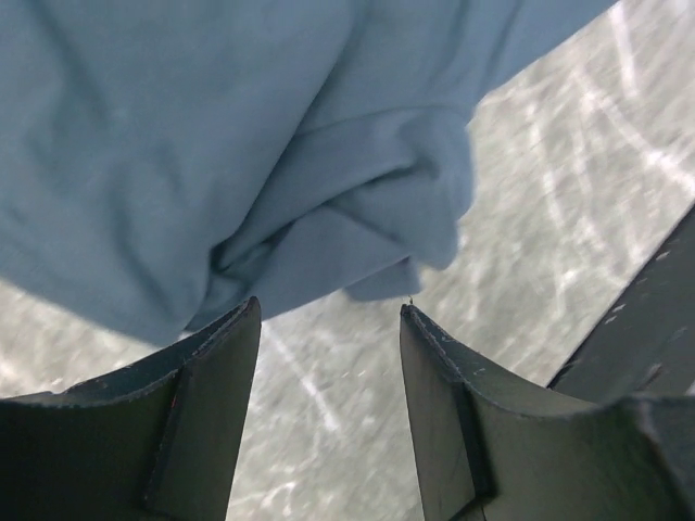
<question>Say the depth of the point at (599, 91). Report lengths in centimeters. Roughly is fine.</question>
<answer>28</answer>
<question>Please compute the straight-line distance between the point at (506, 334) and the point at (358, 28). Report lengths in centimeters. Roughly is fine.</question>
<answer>22</answer>
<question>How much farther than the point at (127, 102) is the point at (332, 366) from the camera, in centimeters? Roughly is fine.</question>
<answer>6</answer>
